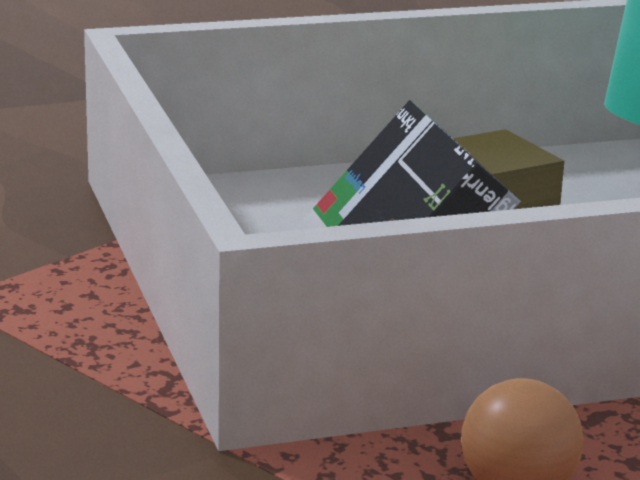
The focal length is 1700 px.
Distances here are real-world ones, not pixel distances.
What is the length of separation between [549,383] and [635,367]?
34mm

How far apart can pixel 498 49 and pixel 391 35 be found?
2.25 inches

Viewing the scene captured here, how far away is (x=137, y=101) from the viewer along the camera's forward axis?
27.17 inches

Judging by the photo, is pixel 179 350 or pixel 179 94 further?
pixel 179 94

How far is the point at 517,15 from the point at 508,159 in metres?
0.111

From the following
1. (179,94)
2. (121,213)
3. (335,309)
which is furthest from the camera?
(179,94)

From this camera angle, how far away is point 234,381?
575 mm

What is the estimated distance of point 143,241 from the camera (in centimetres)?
68.5

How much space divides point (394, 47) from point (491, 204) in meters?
0.193

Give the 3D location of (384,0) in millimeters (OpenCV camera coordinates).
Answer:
(43, -159, 1124)

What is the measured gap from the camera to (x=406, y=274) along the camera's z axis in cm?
57.8

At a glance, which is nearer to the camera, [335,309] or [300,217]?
[335,309]

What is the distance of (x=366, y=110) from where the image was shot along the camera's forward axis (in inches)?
32.55

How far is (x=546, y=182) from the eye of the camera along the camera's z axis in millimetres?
749

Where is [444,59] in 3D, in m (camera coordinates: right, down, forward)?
(0.061, -0.088, 0.828)

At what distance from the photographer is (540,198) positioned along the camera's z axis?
75.1 centimetres

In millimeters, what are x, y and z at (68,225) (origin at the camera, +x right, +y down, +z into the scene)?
(-113, -7, 763)

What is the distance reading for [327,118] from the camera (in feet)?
2.698

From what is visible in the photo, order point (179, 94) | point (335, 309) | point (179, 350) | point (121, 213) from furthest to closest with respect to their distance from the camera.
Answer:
1. point (179, 94)
2. point (121, 213)
3. point (179, 350)
4. point (335, 309)

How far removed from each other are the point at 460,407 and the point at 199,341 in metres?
0.096

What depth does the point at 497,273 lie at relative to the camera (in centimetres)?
58.9

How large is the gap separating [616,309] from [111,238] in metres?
0.245
